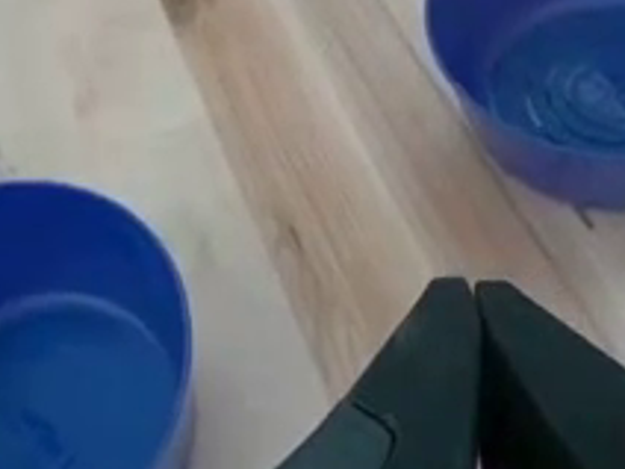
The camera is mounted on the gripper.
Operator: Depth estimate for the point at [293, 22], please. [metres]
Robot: 0.351m.
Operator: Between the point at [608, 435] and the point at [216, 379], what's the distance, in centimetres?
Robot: 21.8cm.
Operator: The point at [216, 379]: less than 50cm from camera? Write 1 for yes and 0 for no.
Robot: 1
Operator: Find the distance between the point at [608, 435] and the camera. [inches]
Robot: 2.7in.
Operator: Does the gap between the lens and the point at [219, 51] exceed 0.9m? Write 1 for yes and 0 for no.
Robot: 0
